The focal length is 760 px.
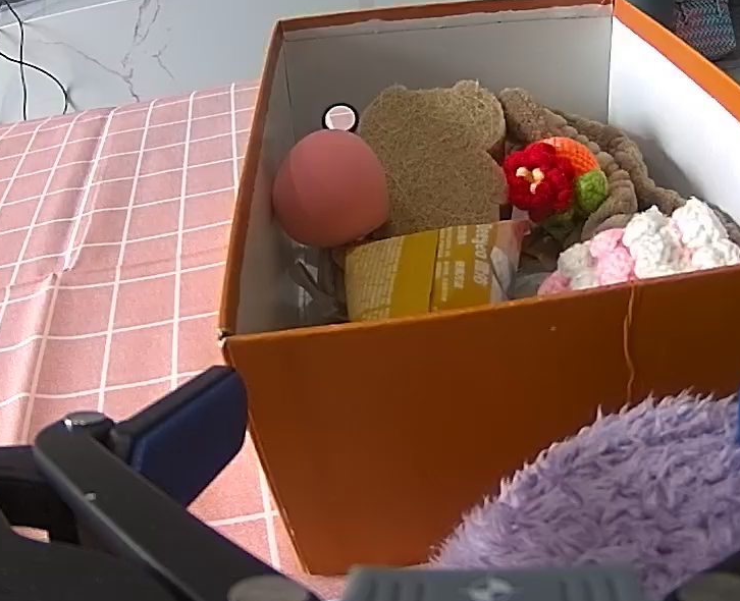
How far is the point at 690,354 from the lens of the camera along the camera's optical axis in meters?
0.215

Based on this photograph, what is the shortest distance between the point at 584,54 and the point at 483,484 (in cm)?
31.2

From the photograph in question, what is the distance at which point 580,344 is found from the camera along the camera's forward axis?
20.9cm

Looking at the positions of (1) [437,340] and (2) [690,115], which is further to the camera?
(2) [690,115]

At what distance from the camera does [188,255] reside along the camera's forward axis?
0.449m

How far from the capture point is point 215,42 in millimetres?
1580

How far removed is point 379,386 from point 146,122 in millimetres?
494

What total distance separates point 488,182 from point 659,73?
0.123 meters

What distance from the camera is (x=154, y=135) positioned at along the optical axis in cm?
60.1

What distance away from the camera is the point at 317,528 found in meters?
0.245

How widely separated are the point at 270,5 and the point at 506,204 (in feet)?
4.488

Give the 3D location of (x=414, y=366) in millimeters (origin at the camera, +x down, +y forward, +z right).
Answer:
(18, 208, 12)

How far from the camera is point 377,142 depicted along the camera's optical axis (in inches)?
14.83

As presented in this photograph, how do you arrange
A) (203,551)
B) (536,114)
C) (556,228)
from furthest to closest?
(536,114), (556,228), (203,551)

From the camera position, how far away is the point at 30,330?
1.309 ft

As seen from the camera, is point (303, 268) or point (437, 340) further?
point (303, 268)

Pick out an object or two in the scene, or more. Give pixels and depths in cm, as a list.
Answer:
- orange box (560,405): 22.1 cm
- yellow packet (427,283): 30.0 cm
- pink ball (332,186): 32.3 cm
- brown bear-shaped plush (437,161): 36.5 cm

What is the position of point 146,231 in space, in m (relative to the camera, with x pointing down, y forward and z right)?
(-0.041, 0.479, -0.145)
